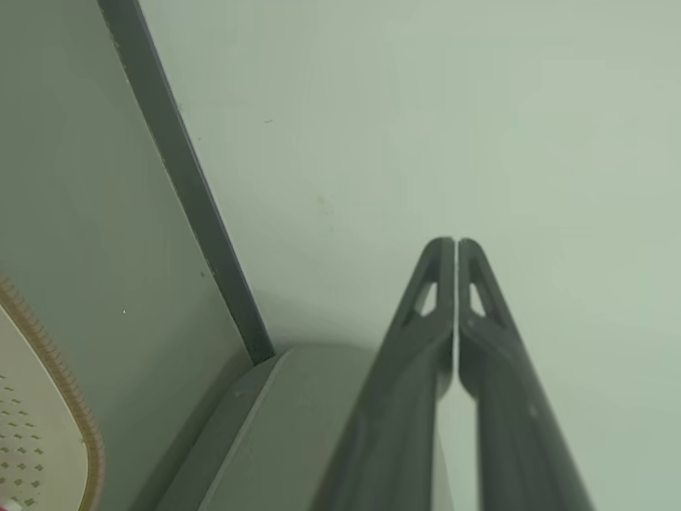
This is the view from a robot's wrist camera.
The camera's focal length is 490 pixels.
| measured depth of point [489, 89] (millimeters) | 538 |
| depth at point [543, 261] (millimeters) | 610 |
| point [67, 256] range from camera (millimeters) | 629 |
